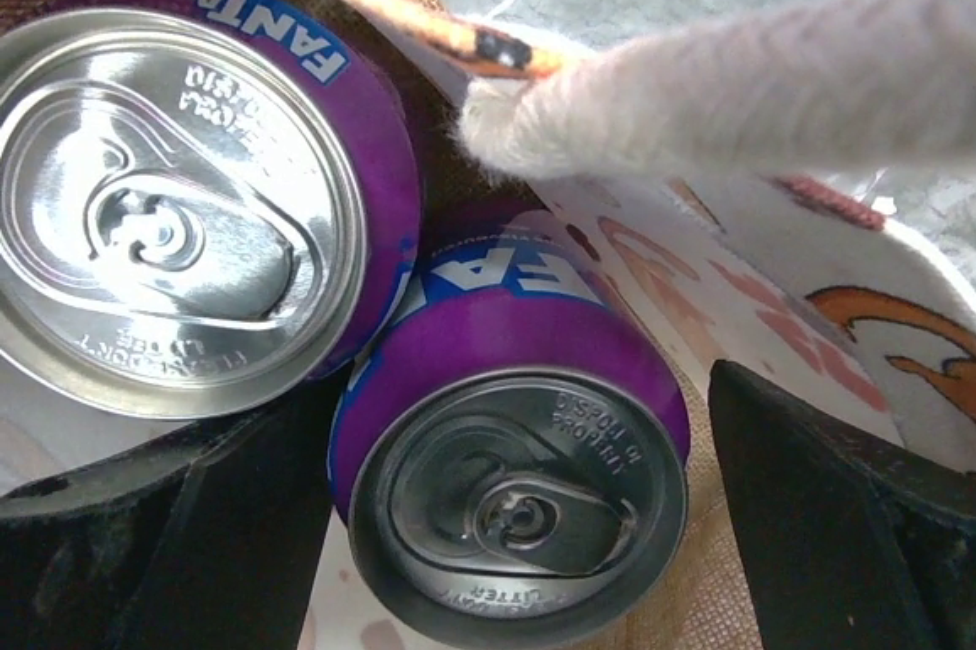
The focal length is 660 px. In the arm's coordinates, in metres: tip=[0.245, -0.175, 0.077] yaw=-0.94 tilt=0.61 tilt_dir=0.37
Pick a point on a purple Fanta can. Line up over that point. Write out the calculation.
Purple Fanta can: at (512, 436)
Going straight down, the gripper lands at: (544, 376)
Offset right in the picture ≈ -0.013 m
Offset up in the picture ≈ 0.012 m (as if seen from straight overhead; perspective puts the point's pixel below the landing spot)
Picture right, in the arm's axes = (cos(yaw), sin(yaw)) = (cos(-0.94), sin(-0.94)) = (0.590, -0.808)
Picture up, in the arm's axes = (-sin(yaw), cos(yaw)) = (0.808, 0.590)
Move = offset right × picture right + offset up × picture up = -0.013 × (0.590, -0.808) + 0.012 × (0.808, 0.590) = (0.002, 0.018) m
Target = tip + move = (0.245, -0.175) + (0.002, 0.018) = (0.247, -0.157) m
Distance to move = √(0.002² + 0.018²) = 0.018 m
Lined up before the move (within 0.02 m)? 0.018 < 0.02, so yes
